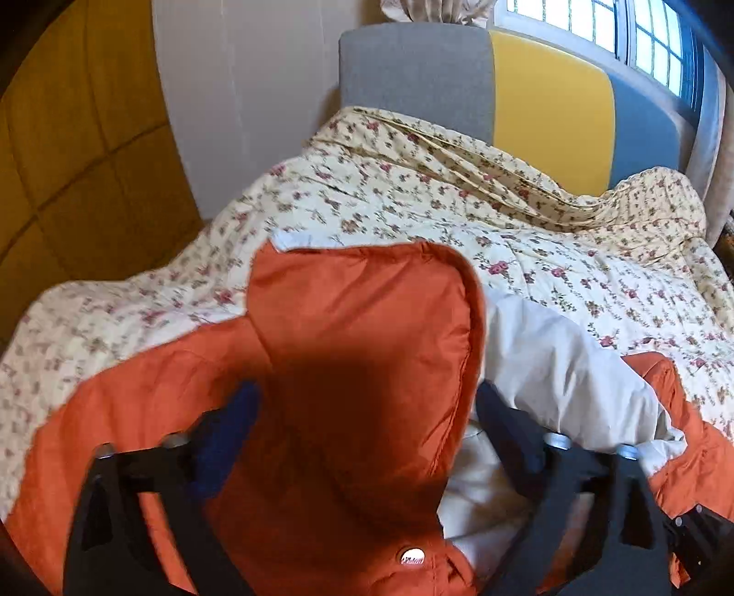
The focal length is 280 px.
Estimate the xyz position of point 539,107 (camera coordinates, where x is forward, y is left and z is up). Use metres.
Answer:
(0.464, -0.420, 0.484)

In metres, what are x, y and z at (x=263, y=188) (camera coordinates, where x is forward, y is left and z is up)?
(0.452, 0.185, 0.209)

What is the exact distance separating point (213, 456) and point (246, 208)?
1.558ft

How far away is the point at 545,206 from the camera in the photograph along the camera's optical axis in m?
0.555

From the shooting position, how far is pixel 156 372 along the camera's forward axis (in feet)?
0.489

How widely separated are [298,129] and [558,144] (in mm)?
902

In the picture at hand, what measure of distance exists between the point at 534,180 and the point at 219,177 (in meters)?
1.306

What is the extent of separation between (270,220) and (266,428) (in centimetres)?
30.9

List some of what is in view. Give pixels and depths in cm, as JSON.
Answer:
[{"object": "floral quilt", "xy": [413, 193], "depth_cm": 61.2}, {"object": "headboard", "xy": [551, 106], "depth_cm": 45.3}]

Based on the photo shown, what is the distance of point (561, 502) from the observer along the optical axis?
0.040 metres

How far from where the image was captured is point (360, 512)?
0.116m

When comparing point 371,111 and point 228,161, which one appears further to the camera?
point 228,161

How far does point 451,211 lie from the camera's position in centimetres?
61.6

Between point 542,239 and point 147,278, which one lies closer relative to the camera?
point 542,239

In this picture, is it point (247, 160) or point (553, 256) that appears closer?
point (553, 256)

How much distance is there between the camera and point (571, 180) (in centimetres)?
53.7

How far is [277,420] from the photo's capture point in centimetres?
13.7

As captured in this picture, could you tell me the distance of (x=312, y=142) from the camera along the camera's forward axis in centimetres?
59.3
